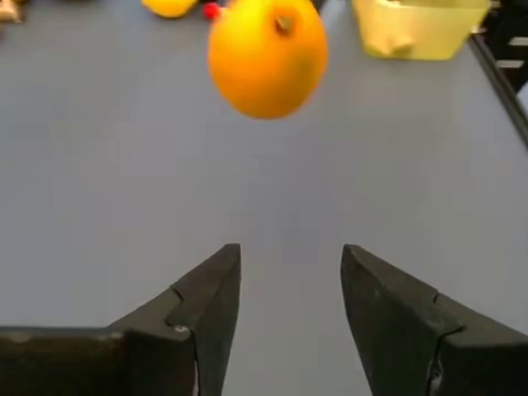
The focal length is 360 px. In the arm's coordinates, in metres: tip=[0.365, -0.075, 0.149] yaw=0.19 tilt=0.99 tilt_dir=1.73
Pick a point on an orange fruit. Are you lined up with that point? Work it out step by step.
Orange fruit: at (267, 45)
Going straight down, the gripper lands at: (256, 372)
Error right in the image ~ -0.004 m
Error up in the image ~ 0.087 m
Image right, in the arm's axes = (cos(yaw), sin(yaw)) = (cos(0.19), sin(0.19)) = (0.982, 0.189)
Image up, in the arm's axes = (-sin(yaw), cos(yaw)) = (-0.189, 0.982)
Move = error right * image right + error up * image up = -0.004 * (0.982, 0.189) + 0.087 * (-0.189, 0.982) = (-0.020, 0.085) m
Target = tip + move = (0.365, -0.075) + (-0.020, 0.085) = (0.345, 0.010) m
Length of the move = sqrt((-0.020)**2 + 0.085**2) = 0.087 m
Lined up (within 0.02 m)? 0.087 >= 0.02, so no
